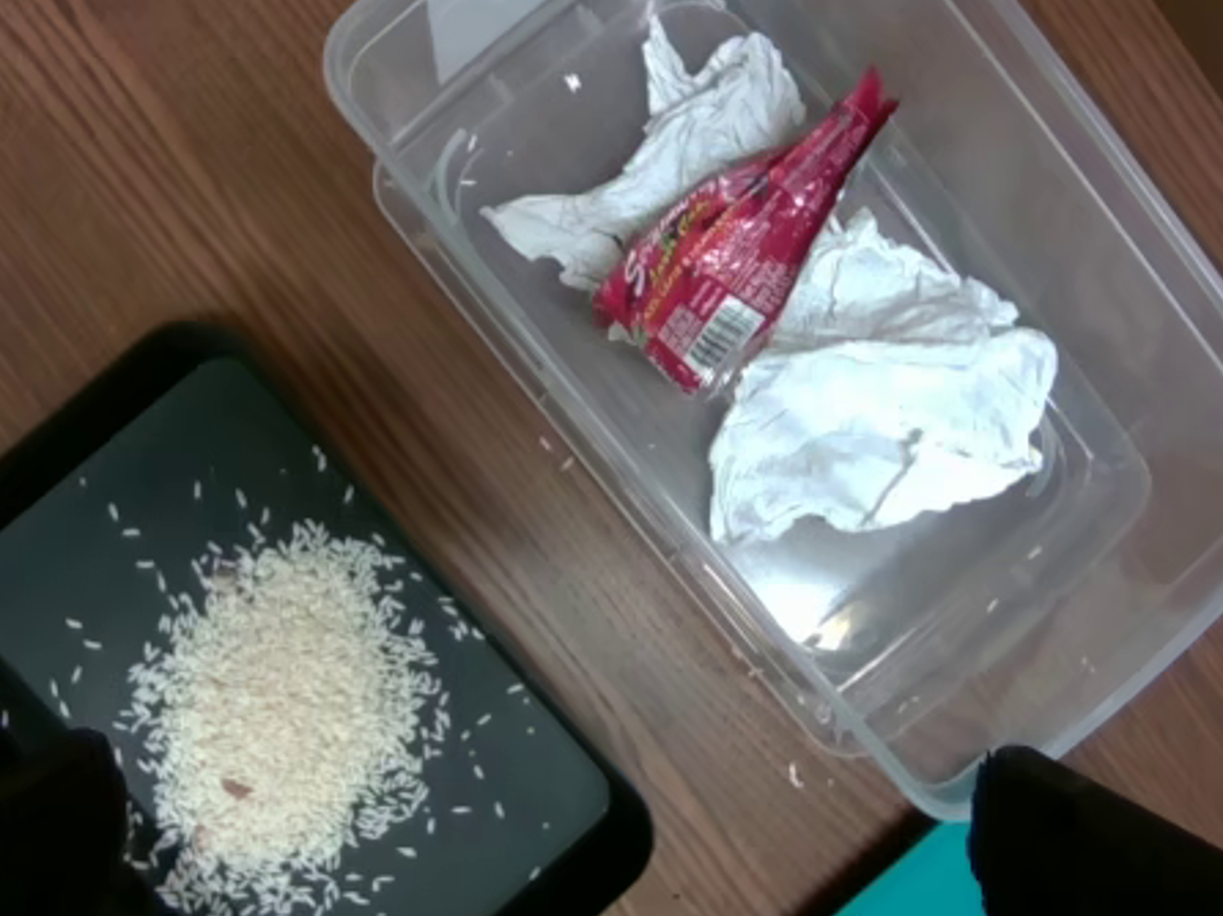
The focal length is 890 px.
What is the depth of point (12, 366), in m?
0.347
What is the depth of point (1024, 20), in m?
0.276
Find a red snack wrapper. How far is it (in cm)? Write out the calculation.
Position in the image: (697, 289)
Edges: (648, 354), (872, 70)
Apparent span = sqrt((872 - 648)**2 + (354 - 70)**2) = 362 px
Real span ~ 12.8 cm
Distance = focal length * real span / apparent span = 890 * 12.8 / 362 = 31.5 cm
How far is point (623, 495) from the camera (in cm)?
37.1
